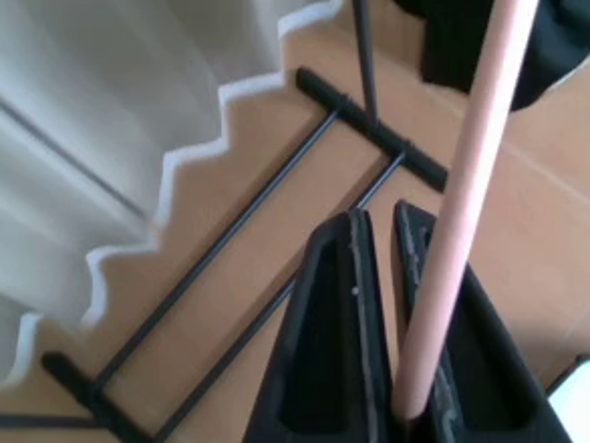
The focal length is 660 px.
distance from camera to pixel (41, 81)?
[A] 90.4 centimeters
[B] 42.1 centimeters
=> [A]
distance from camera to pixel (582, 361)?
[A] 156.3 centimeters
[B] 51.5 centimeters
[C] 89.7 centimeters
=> [C]
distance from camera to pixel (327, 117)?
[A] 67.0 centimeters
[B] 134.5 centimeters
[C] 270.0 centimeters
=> [B]
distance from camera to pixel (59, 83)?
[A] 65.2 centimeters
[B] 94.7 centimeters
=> [B]
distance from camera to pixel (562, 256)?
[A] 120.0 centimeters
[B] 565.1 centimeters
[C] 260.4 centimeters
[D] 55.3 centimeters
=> [A]
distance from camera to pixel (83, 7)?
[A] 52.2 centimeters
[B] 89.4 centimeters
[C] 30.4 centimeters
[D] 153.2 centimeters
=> [B]
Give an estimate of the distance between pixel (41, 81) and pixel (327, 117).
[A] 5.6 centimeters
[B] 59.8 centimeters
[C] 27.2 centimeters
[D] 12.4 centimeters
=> [B]
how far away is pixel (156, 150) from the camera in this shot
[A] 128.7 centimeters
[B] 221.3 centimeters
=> [A]
